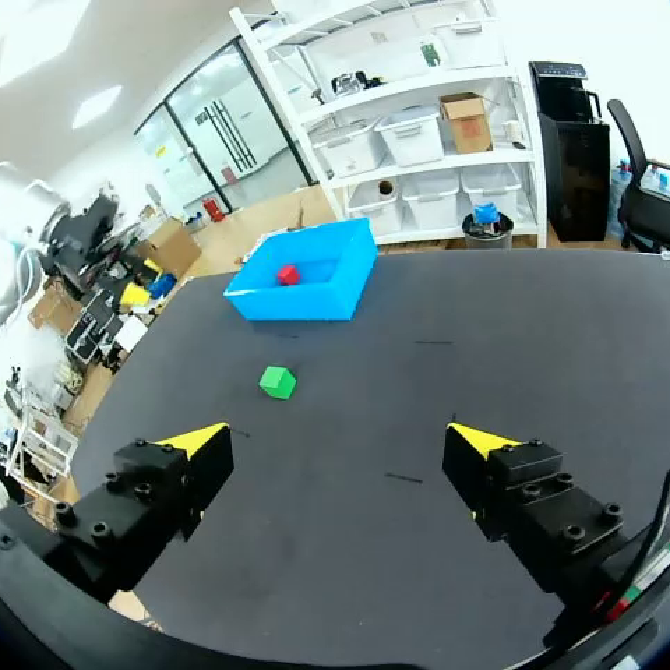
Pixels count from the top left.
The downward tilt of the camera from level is 42 deg.
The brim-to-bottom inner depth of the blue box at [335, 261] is 69 mm.
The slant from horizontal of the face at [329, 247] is 85 deg.
